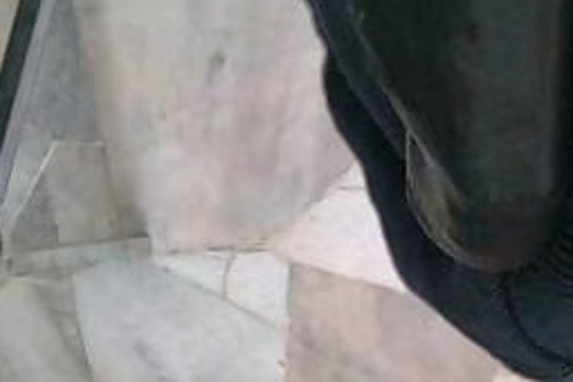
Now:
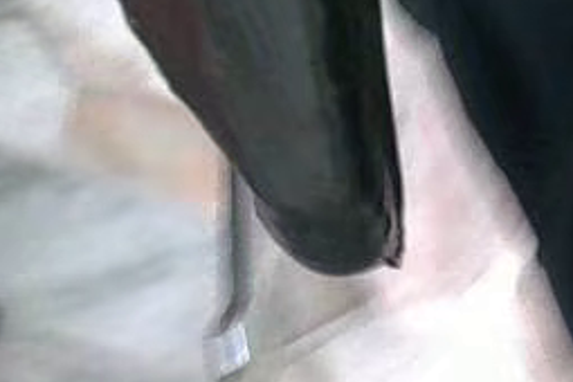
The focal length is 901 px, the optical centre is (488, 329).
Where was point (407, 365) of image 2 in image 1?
[166, 316]
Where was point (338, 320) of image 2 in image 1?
[102, 246]
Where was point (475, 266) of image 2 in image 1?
[260, 230]
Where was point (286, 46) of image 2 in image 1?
on the gripper
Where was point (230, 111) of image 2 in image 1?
on the gripper
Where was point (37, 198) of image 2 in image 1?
out of view
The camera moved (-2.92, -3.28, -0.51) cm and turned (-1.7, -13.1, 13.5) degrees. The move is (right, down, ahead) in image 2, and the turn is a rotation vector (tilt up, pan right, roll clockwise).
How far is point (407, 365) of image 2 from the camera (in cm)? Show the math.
Same point in image 1: (166, 316)
Lens distortion: small
With the camera's turn undone = (166, 316) rotated by (1.7, 13.1, -13.5) degrees = (385, 339)
Shift in y = 339 - 365 = -26 px
Pixels from centre = 339 - 329 = 10 px
Depth = (focal length * move down - pixels from centre * move ahead) / shift = (901 * (-3.28) - 10 * (-0.51)) / (-26) = (-2955.28 - (-5.1)) / (-26) = -2950.18 / (-26) = 113.5 cm
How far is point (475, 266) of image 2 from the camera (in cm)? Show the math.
Same point in image 1: (260, 230)
Lens distortion: small
With the camera's turn undone = (260, 230) rotated by (1.7, 13.1, -13.5) degrees = (449, 237)
Shift in y = 237 - 266 = -29 px
Pixels from centre = 237 - 329 = -92 px
Depth = (focal length * move down - pixels from centre * move ahead) / shift = (901 * (-3.28) - (-92) * (-0.51)) / (-29) = (-2955.28 - 46.92) / (-29) = -3002.2 / (-29) = 103.5 cm
